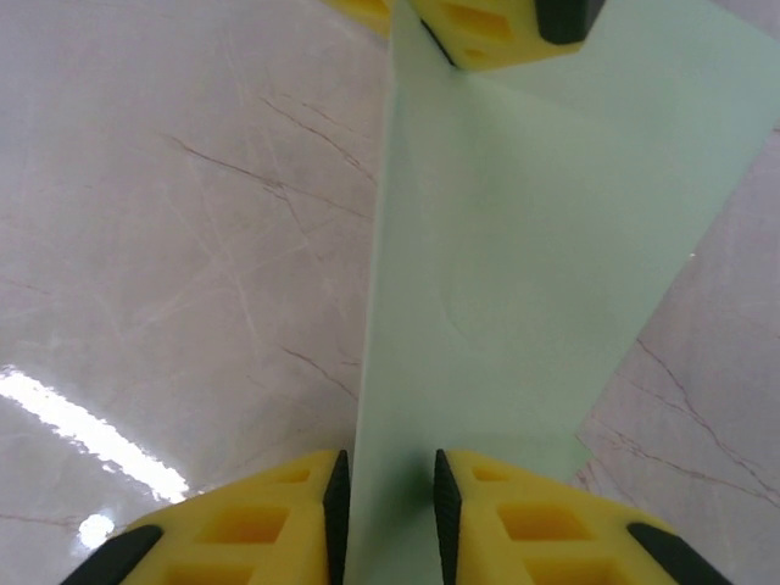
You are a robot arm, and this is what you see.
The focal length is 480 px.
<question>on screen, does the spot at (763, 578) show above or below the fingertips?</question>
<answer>below</answer>
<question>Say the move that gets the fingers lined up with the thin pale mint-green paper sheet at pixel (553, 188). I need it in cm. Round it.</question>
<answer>4 cm right and 5 cm up</answer>
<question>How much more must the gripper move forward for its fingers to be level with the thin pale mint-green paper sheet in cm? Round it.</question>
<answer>4 cm</answer>
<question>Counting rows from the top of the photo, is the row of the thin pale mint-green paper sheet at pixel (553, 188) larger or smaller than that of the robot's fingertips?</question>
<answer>smaller</answer>
